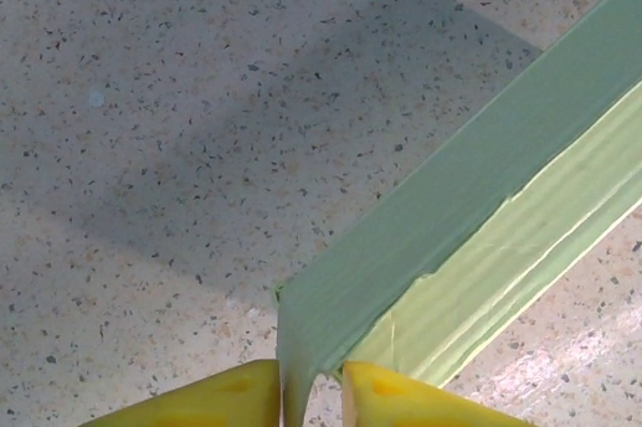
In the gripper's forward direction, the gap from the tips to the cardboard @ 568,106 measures 3.2 centimetres.
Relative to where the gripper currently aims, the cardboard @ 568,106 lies 5.3 centimetres to the right and 4.7 centimetres up.
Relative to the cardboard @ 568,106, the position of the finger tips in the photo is lower.
